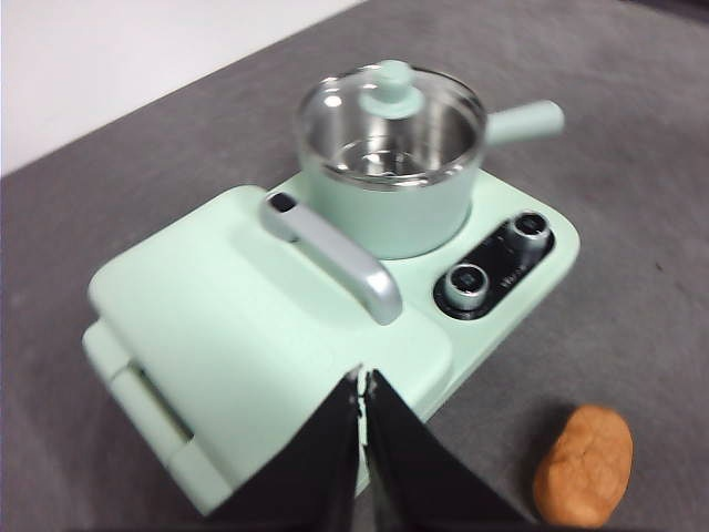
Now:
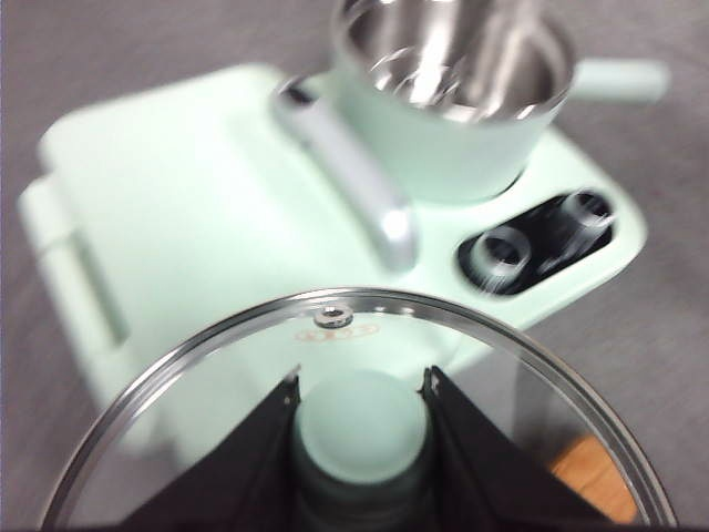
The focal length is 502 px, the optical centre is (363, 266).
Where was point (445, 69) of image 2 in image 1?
[386, 148]
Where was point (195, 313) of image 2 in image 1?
[244, 393]
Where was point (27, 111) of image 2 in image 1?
[53, 268]
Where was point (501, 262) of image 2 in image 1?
[467, 293]
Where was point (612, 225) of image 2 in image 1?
[552, 235]
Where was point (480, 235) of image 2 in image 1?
[446, 274]
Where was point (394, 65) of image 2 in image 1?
[347, 156]
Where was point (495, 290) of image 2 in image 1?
[471, 314]
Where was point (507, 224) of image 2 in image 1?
[466, 259]
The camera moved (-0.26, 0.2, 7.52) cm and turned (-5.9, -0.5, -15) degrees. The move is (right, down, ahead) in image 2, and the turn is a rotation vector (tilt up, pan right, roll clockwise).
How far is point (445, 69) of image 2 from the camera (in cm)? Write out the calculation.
Same point in image 1: (386, 148)
Lens distortion: small
Corrected for the turn = (386, 148) rotated by (5.9, 0.5, 15) degrees = (429, 103)
Disparity in y = 103 − 69 = 34 px
Pixels from centre = 103 − 266 = -163 px
Depth = (focal length × move down − pixels from centre × move ahead) / disparity = (502 × 0.2 − (-163) × 7.52) / 34 = (100.4 − (-1225.76)) / 34 = 1326.16 / 34 = 39.0 cm
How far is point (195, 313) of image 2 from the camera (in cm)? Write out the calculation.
Same point in image 1: (244, 393)
Lens distortion: small
Corrected for the turn = (244, 393) rotated by (5.9, 0.5, 15) degrees = (229, 306)
Disparity in x = 229 − 195 = 34 px
Pixels from centre = 229 − 363 = -134 px
Depth = (focal length × move right − pixels from centre × move ahead) / disparity = (502 × (-0.26) − (-134) × 7.52) / 34 = (-130.52 − (-1007.68)) / 34 = 877.16 / 34 = 25.8 cm
